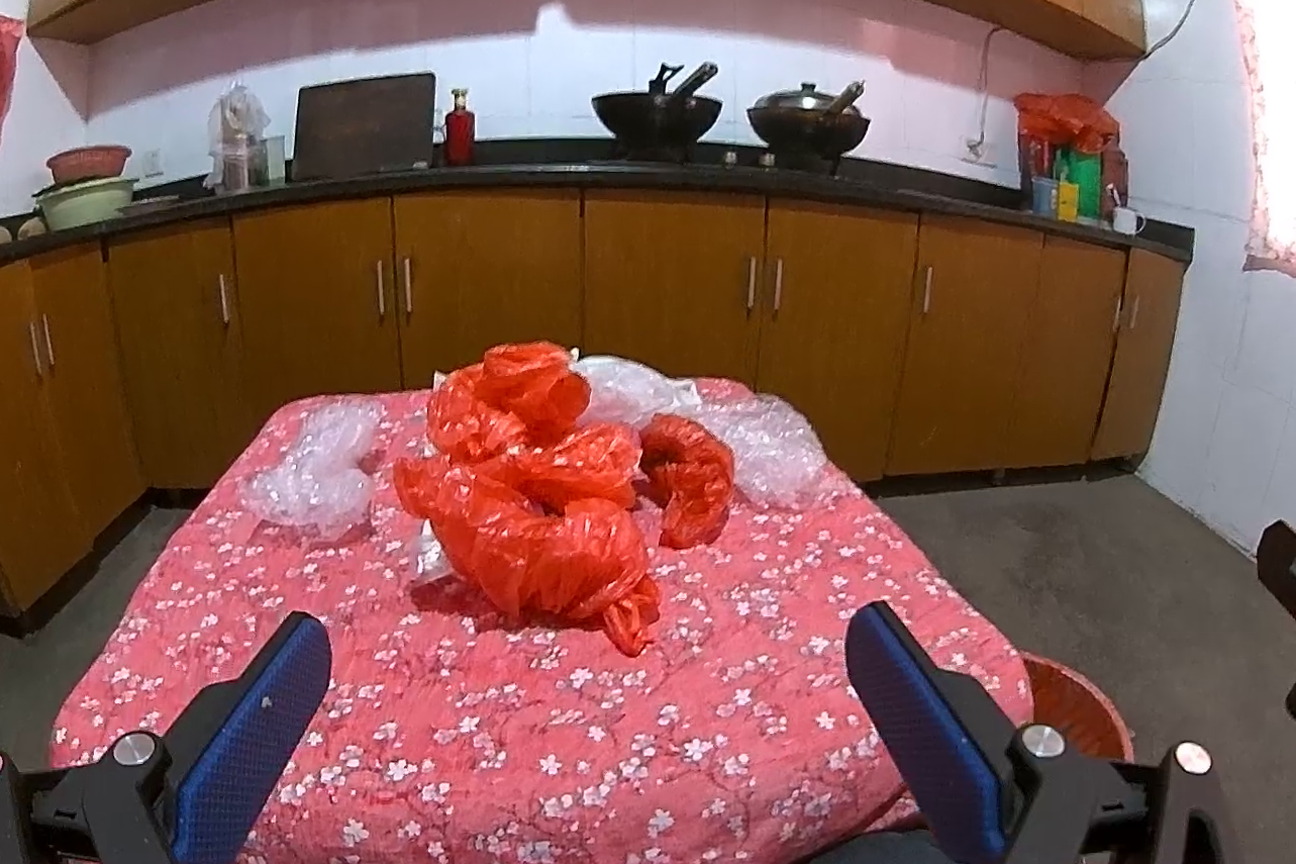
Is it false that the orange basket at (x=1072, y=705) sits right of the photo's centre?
No.
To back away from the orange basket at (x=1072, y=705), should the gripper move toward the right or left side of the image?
Left.
